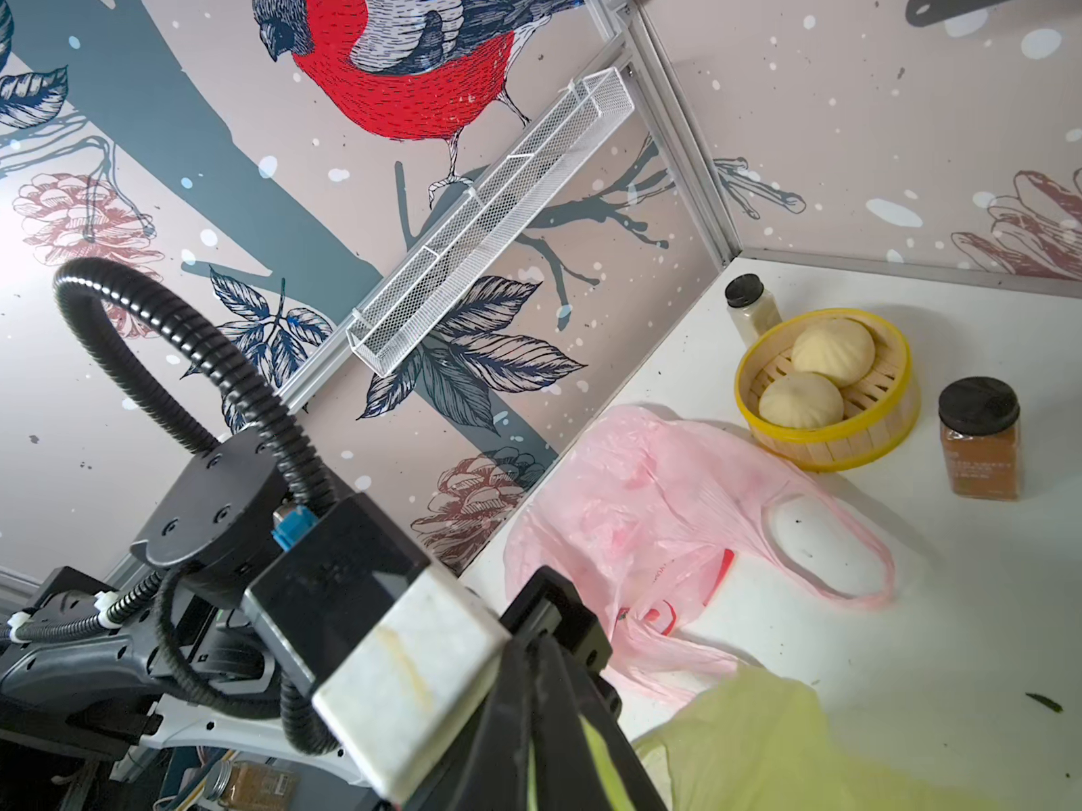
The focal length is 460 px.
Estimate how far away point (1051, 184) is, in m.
0.428
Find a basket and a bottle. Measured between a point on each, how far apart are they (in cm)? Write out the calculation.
Basket: at (882, 401), depth ≈ 42.0 cm
Bottle: at (976, 403), depth ≈ 33.8 cm
Difference across the image ≈ 0.7 cm
Depth difference = 42.0 - 33.8 = 8.2 cm
Total distance = sqrt(difference across the image^2 + depth difference^2) = sqrt(0.7^2 + 8.2^2) = 8.2 cm
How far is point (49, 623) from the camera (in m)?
0.295
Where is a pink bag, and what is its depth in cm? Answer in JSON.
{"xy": [647, 511], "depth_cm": 57.0}
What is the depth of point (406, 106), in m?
0.568
